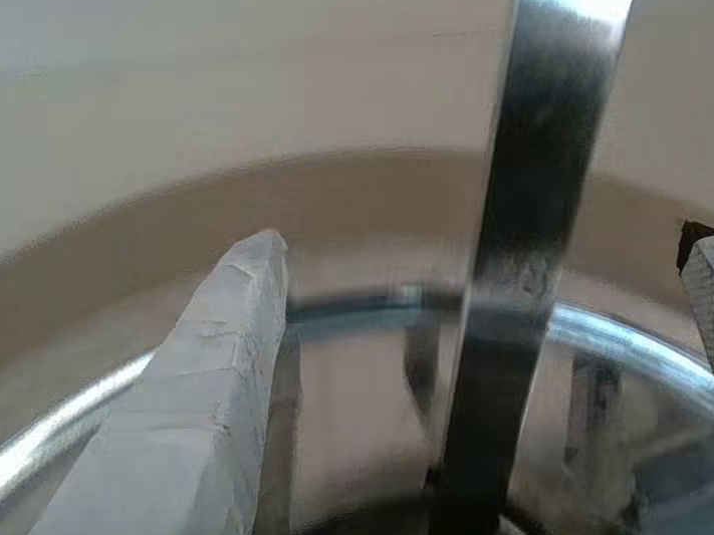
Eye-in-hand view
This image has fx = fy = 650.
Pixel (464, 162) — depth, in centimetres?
16.5

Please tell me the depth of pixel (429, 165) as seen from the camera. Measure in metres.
0.164

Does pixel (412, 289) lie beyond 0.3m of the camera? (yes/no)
no

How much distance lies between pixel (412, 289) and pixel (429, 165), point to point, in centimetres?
3.8

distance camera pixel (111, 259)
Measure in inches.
5.8

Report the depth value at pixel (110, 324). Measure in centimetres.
13.8

